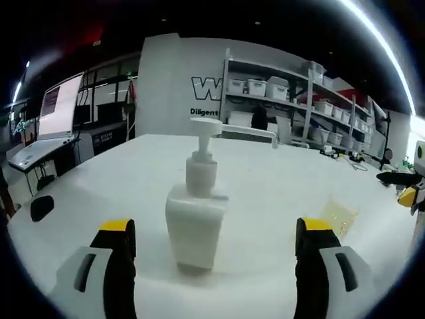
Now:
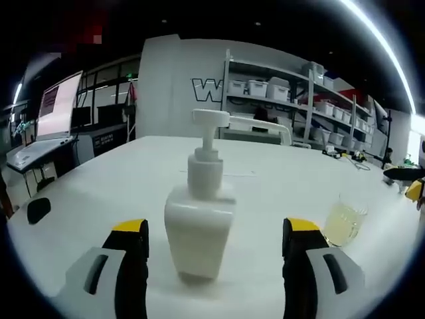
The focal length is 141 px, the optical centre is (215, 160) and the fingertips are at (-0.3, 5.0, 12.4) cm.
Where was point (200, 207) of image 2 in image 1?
[197, 203]
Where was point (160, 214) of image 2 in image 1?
[161, 209]
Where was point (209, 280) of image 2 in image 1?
[206, 271]
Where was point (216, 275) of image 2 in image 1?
[212, 266]
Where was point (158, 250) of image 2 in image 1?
[158, 242]
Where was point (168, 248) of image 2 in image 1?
[168, 240]
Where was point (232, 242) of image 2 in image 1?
[228, 236]
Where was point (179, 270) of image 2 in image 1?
[178, 260]
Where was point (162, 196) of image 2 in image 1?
[162, 193]
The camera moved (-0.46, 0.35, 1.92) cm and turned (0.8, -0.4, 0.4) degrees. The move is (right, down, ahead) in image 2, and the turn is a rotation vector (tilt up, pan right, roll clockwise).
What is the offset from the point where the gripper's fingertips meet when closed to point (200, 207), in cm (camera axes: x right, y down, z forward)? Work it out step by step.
Match in image 1: (197, 203)
Lens distortion: small
With the camera's turn undone = (197, 203) rotated by (-0.8, 0.4, -0.4) degrees = (198, 205)
Disparity in x = 198 - 200 = -2 px, too small to triangulate
Depth ≈ 11.0 cm
Right of the camera ≈ -1.2 cm
Down from the camera ≈ 3.9 cm
Offset = (right, down, depth) - fingertips = (-1.2, 3.9, 11.0) - (-0.3, 5.0, 12.4) = (-0.9, -1.1, -1.4) cm
Between the fingers? maybe
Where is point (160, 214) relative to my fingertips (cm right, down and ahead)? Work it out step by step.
Match in image 1: (161, 209)
Lens distortion: too large to triangulate
Depth ≈ 25.6 cm
Right of the camera ≈ -11.3 cm
Down from the camera ≈ 11.0 cm
Offset = (right, down, depth) - fingertips = (-11.3, 11.0, 25.6) - (-0.3, 5.0, 12.4) = (-11.0, 6.0, 13.2) cm
Between the fingers? no
